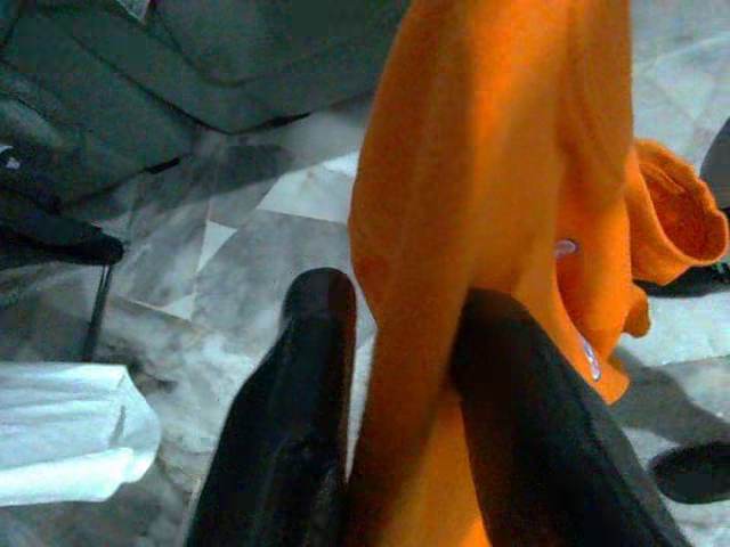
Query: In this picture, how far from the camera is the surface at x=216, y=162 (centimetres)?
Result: ~116 centimetres
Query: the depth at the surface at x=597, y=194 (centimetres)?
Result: ~12 centimetres
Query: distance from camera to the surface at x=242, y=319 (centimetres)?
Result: ~100 centimetres
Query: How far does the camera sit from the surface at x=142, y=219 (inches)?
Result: ~48 inches
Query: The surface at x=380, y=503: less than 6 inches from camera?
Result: Yes
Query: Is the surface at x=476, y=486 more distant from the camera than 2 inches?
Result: Yes
